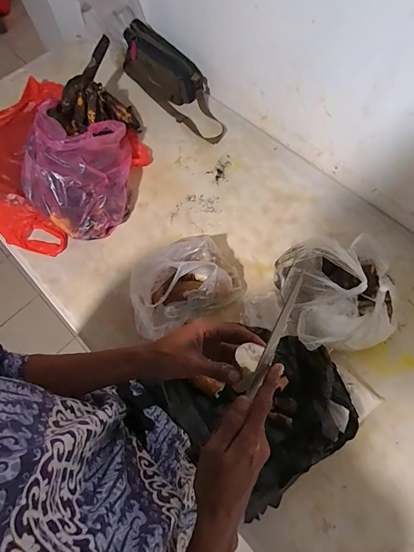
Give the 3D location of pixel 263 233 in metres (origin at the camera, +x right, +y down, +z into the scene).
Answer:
(0.144, -0.109, 0.828)

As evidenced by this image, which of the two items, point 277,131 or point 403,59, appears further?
point 277,131

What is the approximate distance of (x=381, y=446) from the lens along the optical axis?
626 millimetres

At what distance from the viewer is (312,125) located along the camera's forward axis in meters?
0.816

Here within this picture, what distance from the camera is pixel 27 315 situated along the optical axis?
1.446m

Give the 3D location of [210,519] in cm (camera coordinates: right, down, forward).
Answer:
(0.3, 24.4, 32.5)

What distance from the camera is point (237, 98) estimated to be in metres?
0.964

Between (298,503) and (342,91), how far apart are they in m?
0.828

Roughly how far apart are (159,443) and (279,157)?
2.557 feet

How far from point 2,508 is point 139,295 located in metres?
0.487

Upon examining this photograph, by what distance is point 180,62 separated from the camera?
0.879 meters

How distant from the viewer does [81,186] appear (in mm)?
758

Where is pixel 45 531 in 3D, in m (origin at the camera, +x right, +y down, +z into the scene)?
(-0.115, 0.182, 0.231)

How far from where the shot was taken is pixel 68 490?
27.9cm

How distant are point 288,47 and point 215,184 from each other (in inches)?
13.74

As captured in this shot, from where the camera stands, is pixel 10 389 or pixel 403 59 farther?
pixel 403 59

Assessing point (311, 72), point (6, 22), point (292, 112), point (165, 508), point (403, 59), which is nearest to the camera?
point (165, 508)

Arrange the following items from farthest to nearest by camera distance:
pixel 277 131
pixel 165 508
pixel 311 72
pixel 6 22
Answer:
1. pixel 6 22
2. pixel 277 131
3. pixel 311 72
4. pixel 165 508

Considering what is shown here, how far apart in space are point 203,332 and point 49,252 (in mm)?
566

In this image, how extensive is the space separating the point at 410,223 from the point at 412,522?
0.620 meters

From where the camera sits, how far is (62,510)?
0.262 metres

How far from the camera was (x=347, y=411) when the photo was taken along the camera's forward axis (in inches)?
23.90

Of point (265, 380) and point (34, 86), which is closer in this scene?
point (265, 380)
